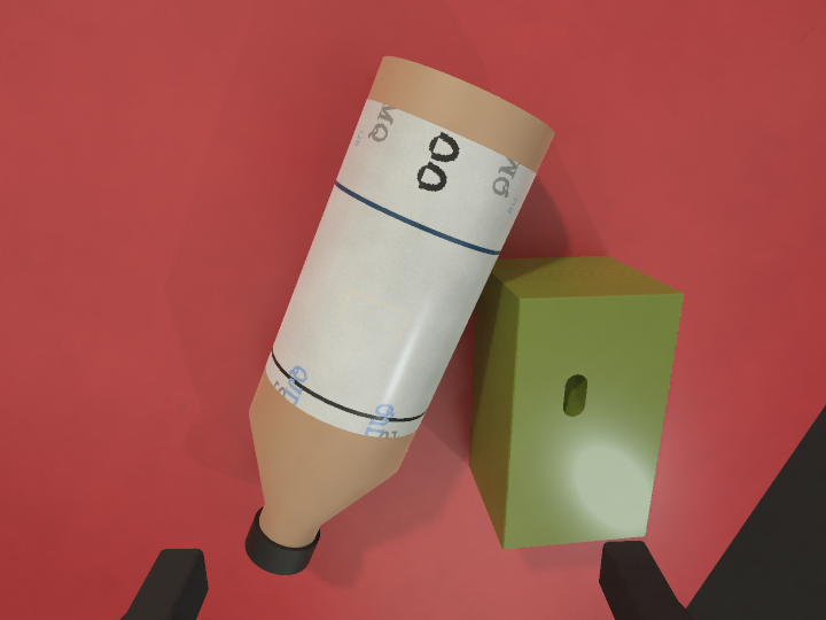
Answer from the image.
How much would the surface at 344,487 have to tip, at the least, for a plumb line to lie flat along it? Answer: 60 degrees
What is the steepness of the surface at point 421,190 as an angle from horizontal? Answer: 14 degrees
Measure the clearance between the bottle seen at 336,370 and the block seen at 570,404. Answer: 6 millimeters
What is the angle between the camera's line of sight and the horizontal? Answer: 70 degrees
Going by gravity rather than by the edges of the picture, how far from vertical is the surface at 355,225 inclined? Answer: 46 degrees
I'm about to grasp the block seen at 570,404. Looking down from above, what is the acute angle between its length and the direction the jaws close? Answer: 89 degrees
